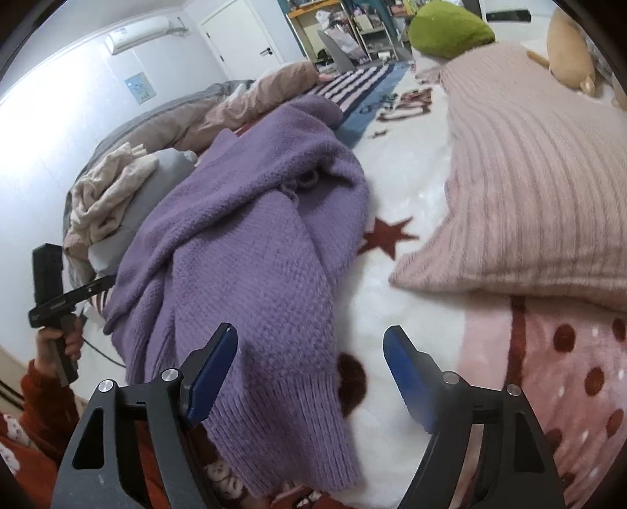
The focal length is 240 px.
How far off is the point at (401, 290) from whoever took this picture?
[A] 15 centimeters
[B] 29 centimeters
[A] 15 centimeters
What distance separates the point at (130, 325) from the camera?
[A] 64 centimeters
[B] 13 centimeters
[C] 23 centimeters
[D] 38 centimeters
[C] 23 centimeters
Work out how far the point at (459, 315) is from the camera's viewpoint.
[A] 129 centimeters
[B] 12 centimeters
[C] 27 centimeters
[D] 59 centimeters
[B] 12 centimeters
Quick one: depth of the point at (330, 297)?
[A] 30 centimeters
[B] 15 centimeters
[B] 15 centimeters
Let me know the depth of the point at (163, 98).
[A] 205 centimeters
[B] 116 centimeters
[A] 205 centimeters
